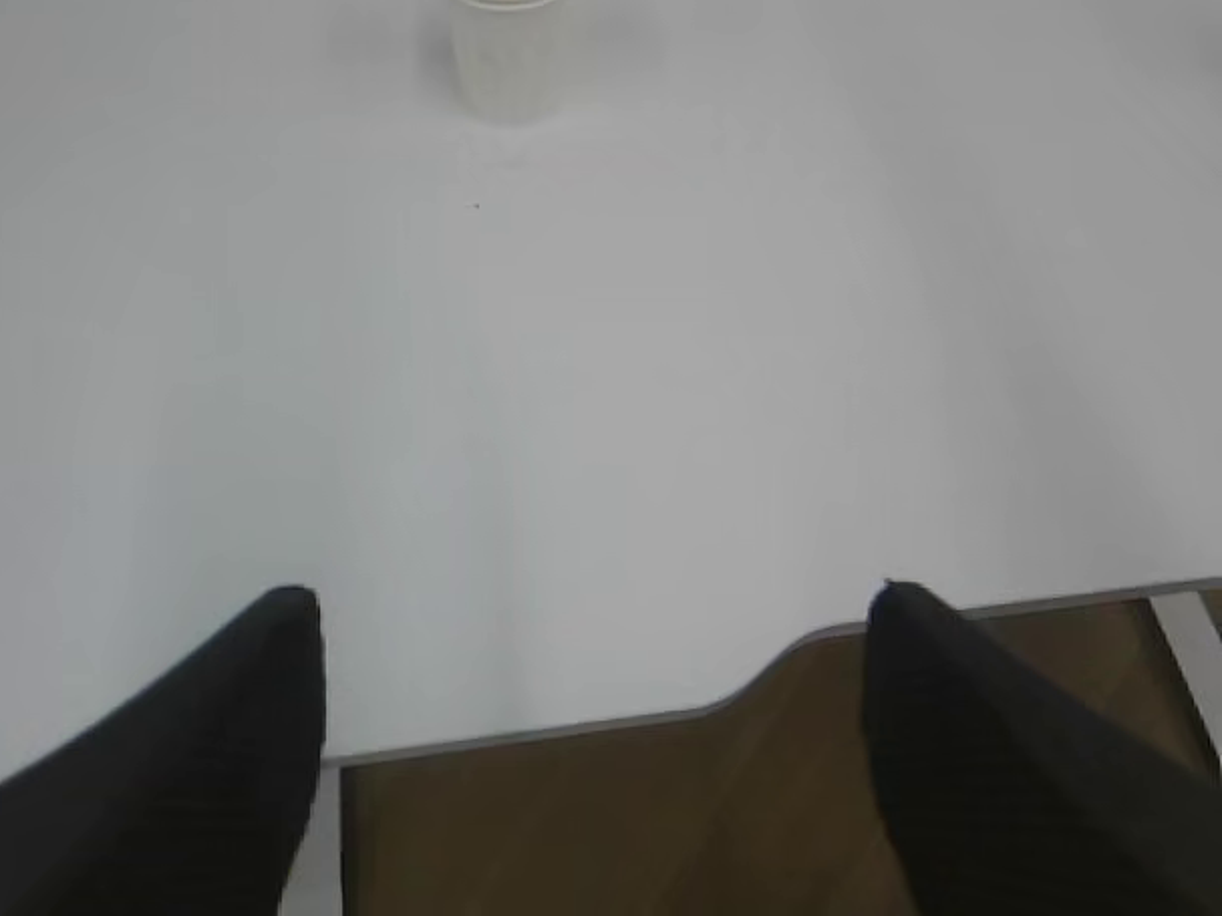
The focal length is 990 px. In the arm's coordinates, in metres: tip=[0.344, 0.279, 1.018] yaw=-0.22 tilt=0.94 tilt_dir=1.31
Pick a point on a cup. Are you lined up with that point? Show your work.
Cup: pixel (510, 41)
Where the gripper would land if lowered vertically: (534, 903)
Gap right in the picture ≈ -0.027 m
Gap up in the picture ≈ 0.366 m
Picture right, in the arm's axes = (cos(yaw), sin(yaw)) = (cos(-0.22), sin(-0.22)) = (0.976, -0.218)
Picture up, in the arm's axes = (-sin(yaw), cos(yaw)) = (0.218, 0.976)
Move = gap right * picture right + gap up * picture up = -0.027 * (0.976, -0.218) + 0.366 * (0.218, 0.976) = (0.053, 0.363) m
Goal = tip + move = (0.344, 0.279) + (0.053, 0.363) = (0.397, 0.642) m
Length of the move = sqrt(0.053^2 + 0.363^2) = 0.367 m
Lined up (within 0.02 m)? 0.367 >= 0.02, so no
